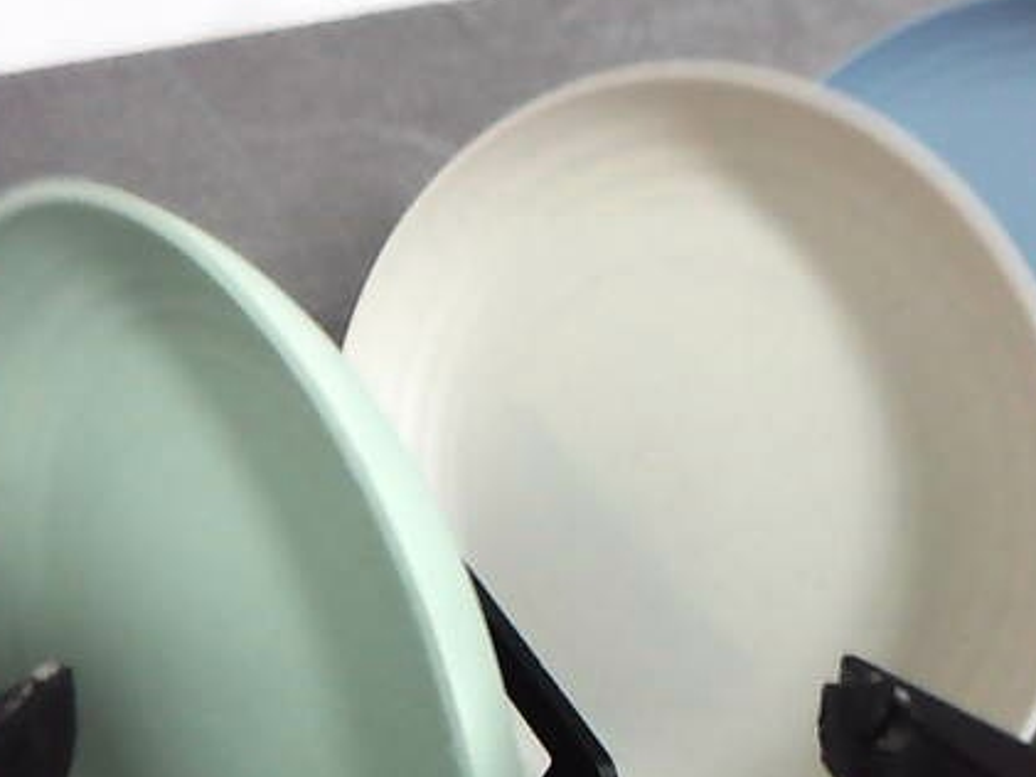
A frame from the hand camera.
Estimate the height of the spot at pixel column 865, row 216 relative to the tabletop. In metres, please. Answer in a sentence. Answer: Its height is 0.179 m.
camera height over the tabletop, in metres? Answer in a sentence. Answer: The camera is at 0.321 m.
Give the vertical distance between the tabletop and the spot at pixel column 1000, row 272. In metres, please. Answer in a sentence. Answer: It's 0.192 m up.
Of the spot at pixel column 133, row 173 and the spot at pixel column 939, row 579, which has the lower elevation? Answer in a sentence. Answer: It's the spot at pixel column 133, row 173.
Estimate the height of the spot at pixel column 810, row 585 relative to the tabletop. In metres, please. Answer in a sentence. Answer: It's 0.110 m up.
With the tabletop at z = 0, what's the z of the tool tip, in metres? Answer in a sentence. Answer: The tips are 0.202 m up.
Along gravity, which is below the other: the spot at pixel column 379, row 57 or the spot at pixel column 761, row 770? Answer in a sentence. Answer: It's the spot at pixel column 379, row 57.
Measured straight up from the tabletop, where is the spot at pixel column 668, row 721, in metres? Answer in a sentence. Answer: It's 0.062 m up.
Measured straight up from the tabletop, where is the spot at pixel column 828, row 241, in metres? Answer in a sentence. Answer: Its height is 0.168 m.
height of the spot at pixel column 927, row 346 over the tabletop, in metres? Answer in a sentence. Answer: Its height is 0.168 m.
